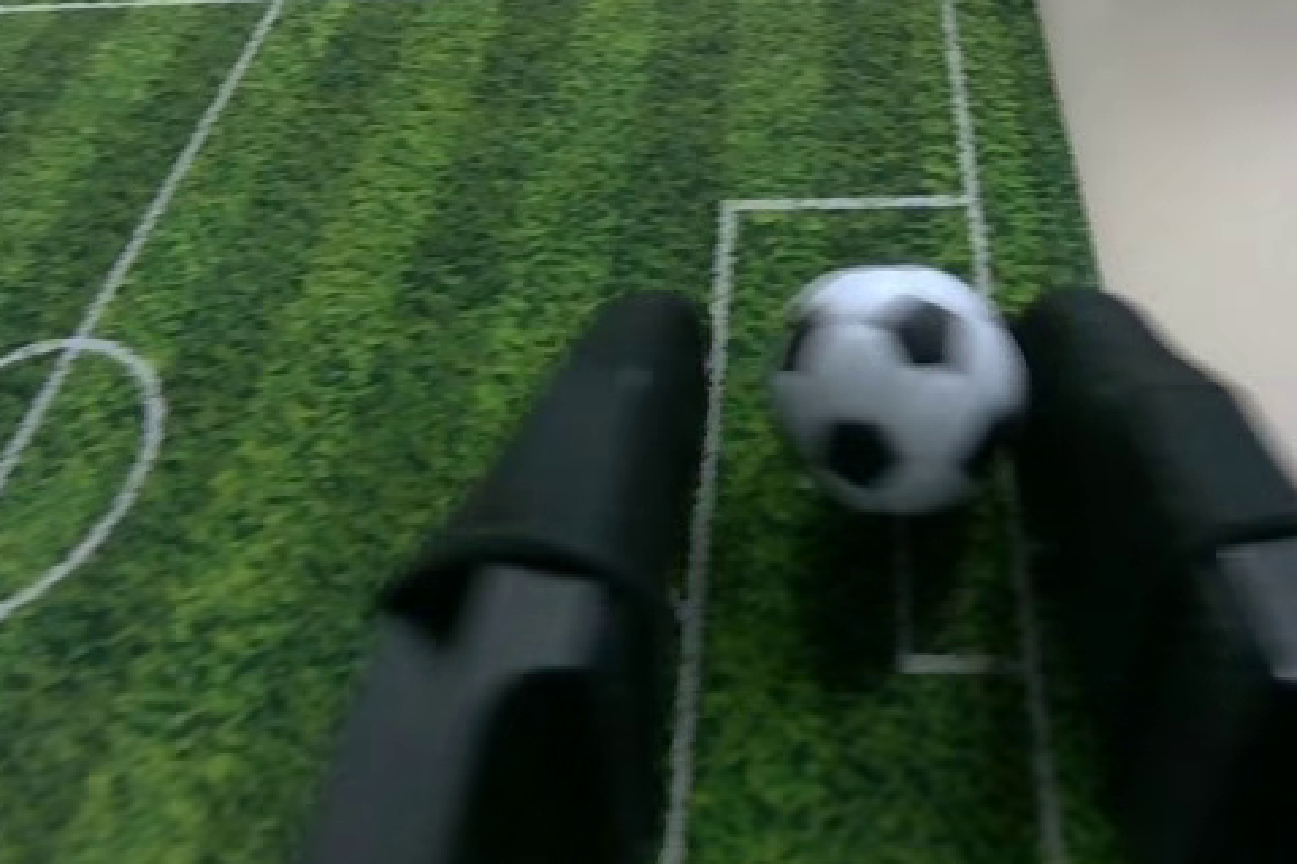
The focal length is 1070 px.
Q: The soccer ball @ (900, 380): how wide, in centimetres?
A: About 2.4 centimetres
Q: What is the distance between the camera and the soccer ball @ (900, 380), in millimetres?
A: About 97 millimetres
